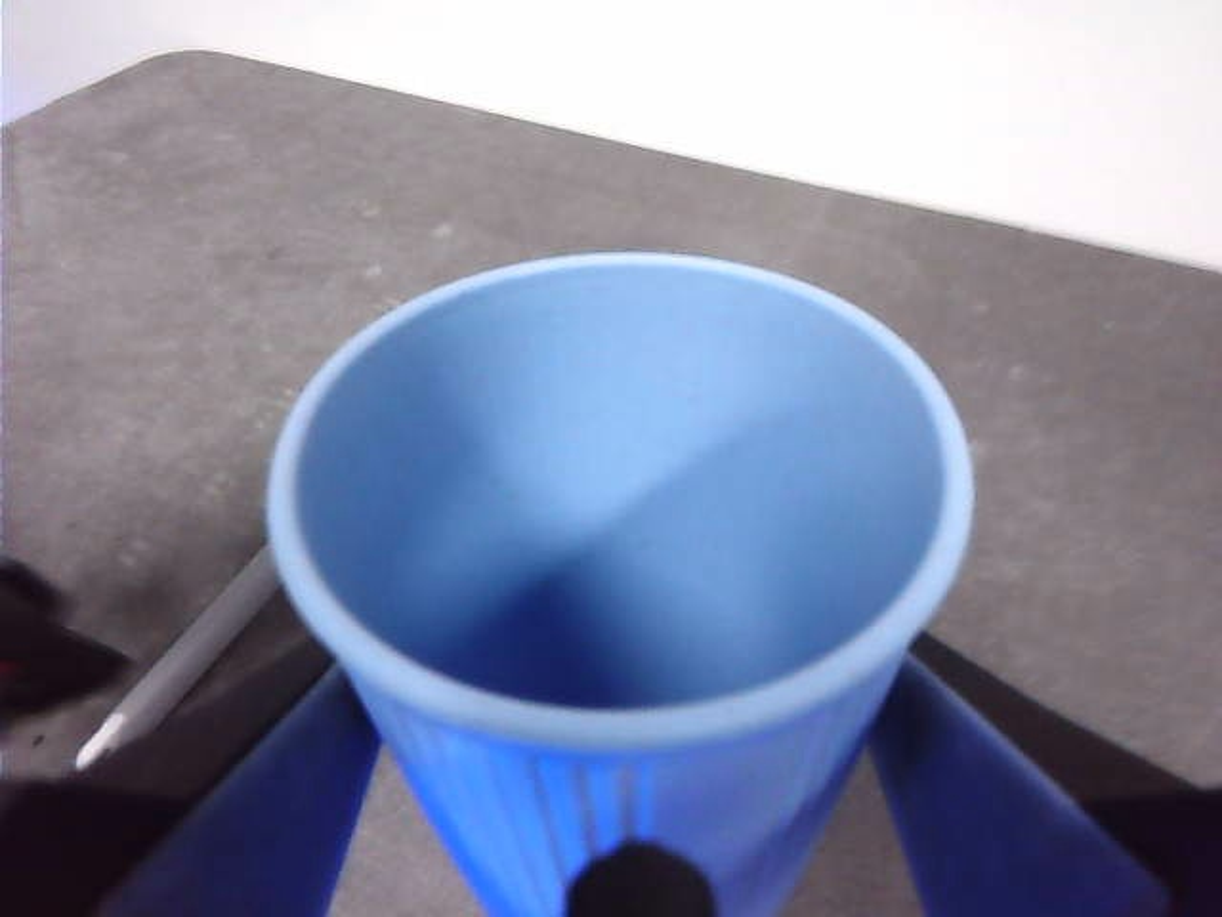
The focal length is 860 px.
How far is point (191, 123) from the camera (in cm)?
76.3
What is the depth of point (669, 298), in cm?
11.9
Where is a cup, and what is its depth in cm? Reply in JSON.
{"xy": [621, 554], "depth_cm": 14.6}
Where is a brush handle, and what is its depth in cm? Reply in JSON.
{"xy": [182, 660], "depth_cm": 38.3}
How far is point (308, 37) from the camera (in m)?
0.821
